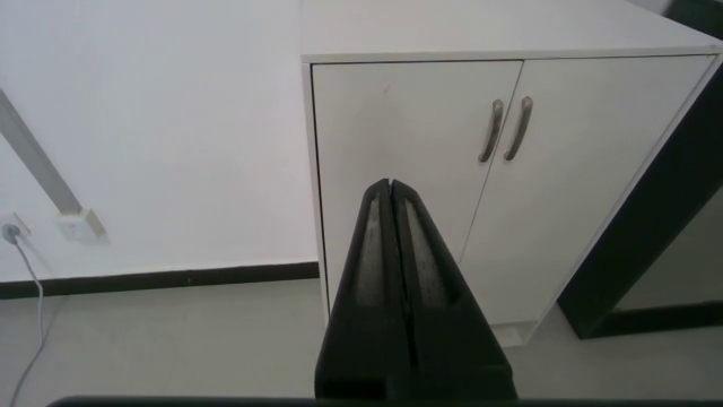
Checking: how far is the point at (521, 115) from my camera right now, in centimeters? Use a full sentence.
From the viewpoint of this photo, the point at (521, 115) is 43 centimeters away.

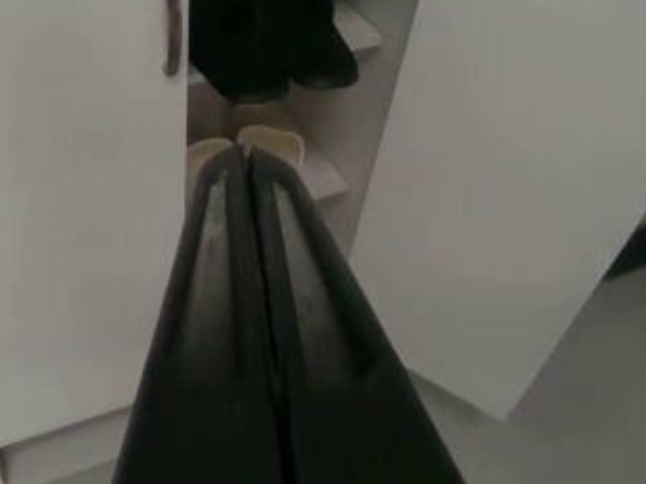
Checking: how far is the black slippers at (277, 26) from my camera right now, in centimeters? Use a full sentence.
From the viewpoint of this photo, the black slippers at (277, 26) is 59 centimeters away.

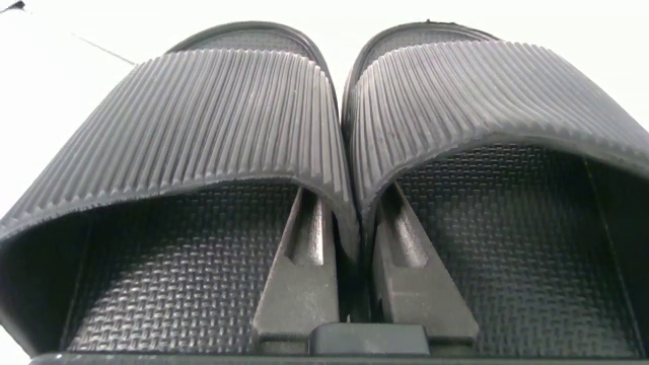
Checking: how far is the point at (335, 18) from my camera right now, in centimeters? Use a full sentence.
From the viewpoint of this photo, the point at (335, 18) is 35 centimeters away.

